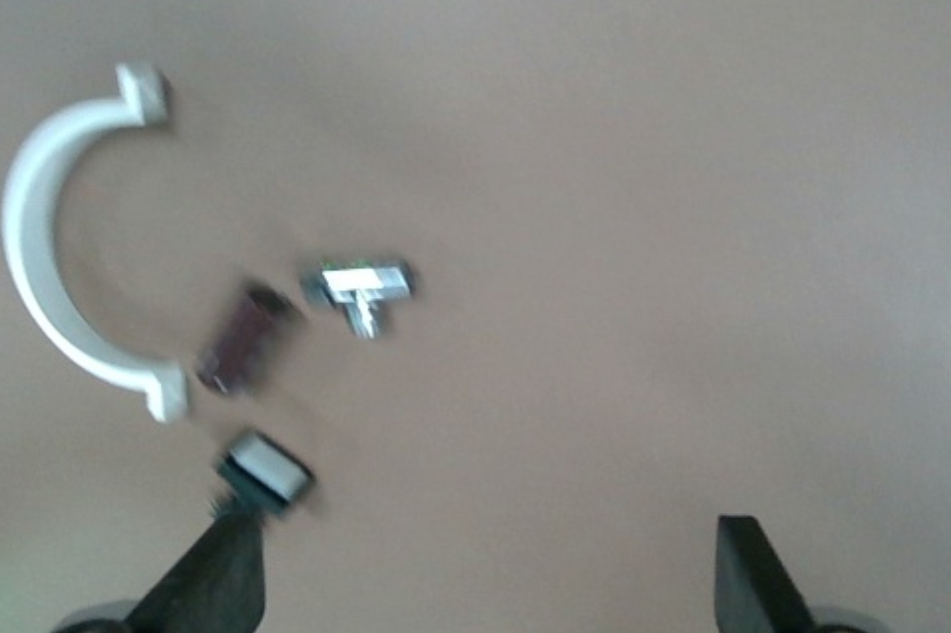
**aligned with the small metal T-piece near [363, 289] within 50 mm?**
No.

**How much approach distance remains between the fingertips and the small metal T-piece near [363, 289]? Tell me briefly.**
258 mm more.

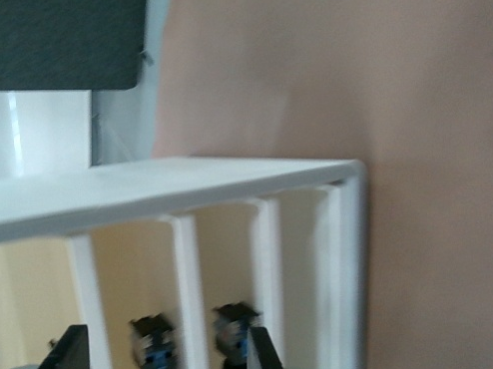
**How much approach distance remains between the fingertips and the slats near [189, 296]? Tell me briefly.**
102 mm more.

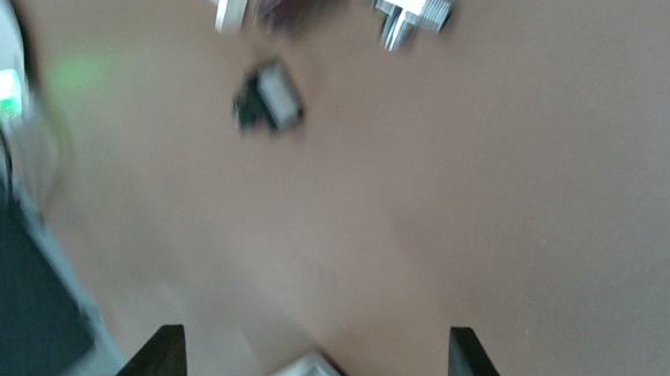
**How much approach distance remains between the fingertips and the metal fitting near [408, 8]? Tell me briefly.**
118 mm more.

